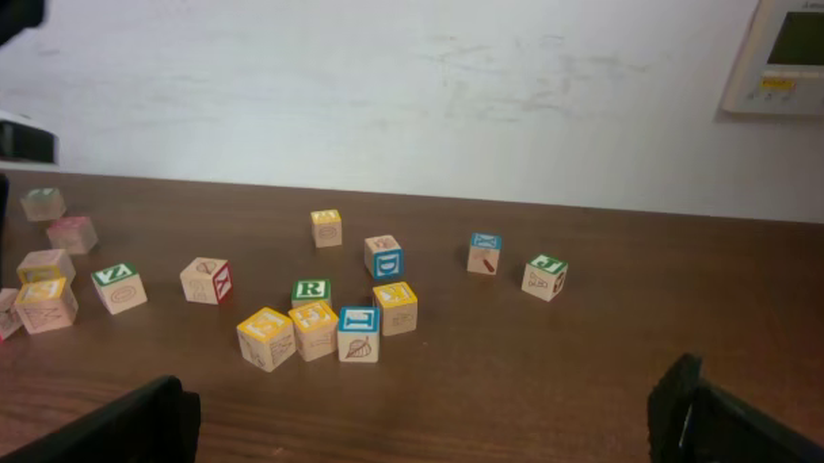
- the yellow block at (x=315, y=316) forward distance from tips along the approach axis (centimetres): 21.4
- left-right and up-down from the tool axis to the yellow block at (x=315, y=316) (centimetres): left 6.9 and down 12.2
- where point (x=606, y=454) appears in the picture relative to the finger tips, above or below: below
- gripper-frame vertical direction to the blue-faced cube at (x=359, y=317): down
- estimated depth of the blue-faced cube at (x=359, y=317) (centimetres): 34.1
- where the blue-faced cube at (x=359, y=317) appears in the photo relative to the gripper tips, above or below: above
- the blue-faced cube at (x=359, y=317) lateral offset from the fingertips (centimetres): left 3.5
